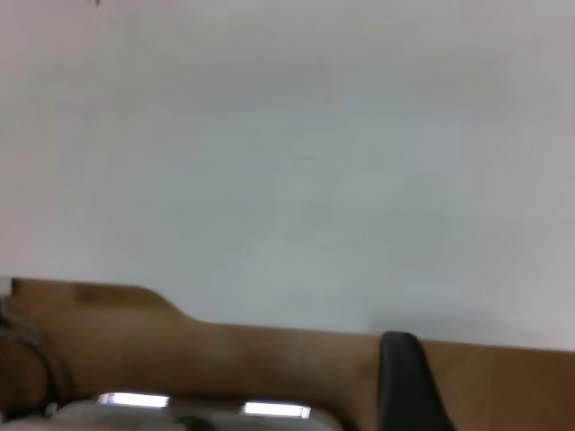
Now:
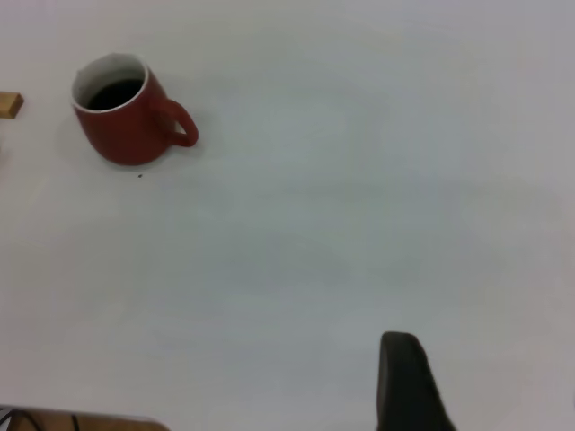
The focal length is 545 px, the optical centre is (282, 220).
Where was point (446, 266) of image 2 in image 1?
[472, 117]
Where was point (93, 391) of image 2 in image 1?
[93, 260]
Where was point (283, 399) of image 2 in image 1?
[289, 266]
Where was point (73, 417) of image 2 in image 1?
[75, 286]
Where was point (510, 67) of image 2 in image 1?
out of view
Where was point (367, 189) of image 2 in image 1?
[385, 22]
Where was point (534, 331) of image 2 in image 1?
[563, 191]
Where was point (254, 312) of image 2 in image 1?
[256, 175]
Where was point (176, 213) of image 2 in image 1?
[160, 58]
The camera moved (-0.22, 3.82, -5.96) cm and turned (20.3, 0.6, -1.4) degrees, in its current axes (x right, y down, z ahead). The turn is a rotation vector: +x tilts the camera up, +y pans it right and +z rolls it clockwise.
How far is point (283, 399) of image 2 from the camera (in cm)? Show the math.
In image 1: (289, 266)
Lens distortion: small
With the camera's turn undone = (289, 266) rotated by (-20.3, -0.6, 1.4) degrees = (280, 476)
Disparity in y = 476 - 399 = 77 px
Pixels from centre = 476 - 220 = 256 px
Depth = (focal length * move down - pixels from centre * move ahead) / disparity = (545 * 3.82 - 256 * (-5.96)) / 77 = (2081.9 - (-1525.76)) / 77 = 3607.66 / 77 = 46.9 cm
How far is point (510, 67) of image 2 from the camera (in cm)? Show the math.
In image 1: out of view, so can't triangulate
Depth ≈ 62.4 cm
